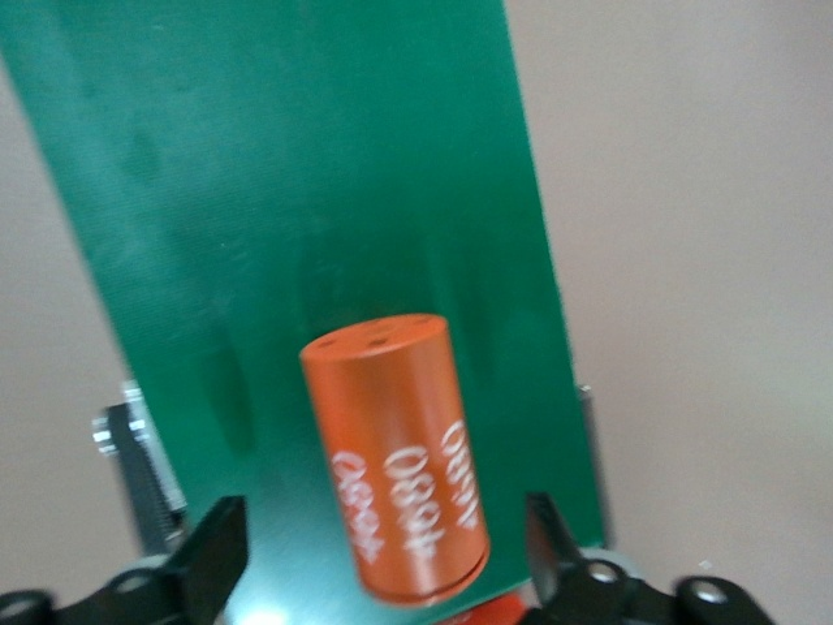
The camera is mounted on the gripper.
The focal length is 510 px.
end effector approach offset of the dark-green conveyor belt: 0.007m.
pre-approach fingertip alignment for the dark-green conveyor belt: Left 0.020m; up 0.101m.
the orange cylinder lateral offset from the gripper axis: Right 0.004m.
the orange cylinder vert. offset from the gripper's centerline, wrist cam: Up 0.025m.
